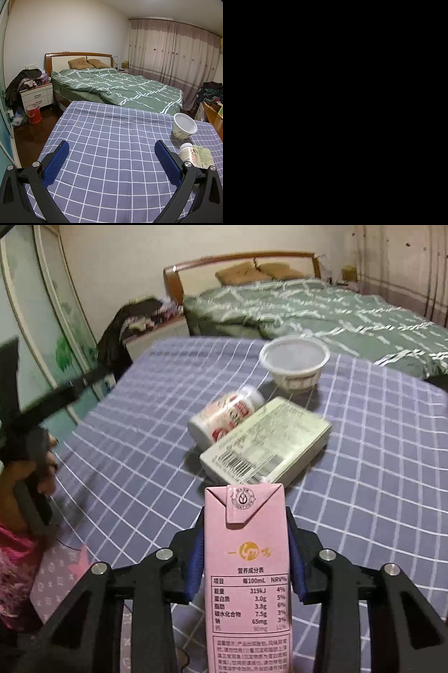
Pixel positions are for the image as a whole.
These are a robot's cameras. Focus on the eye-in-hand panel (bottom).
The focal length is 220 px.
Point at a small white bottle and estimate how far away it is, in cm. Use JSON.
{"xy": [226, 415], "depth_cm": 22.2}
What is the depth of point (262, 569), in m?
0.085
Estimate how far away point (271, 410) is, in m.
0.235
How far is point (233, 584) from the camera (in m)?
0.083
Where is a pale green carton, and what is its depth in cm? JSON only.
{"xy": [269, 443], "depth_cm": 20.7}
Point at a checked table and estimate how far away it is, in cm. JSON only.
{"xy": [390, 447], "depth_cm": 21.9}
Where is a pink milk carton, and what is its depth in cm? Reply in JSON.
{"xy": [247, 583], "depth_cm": 8.3}
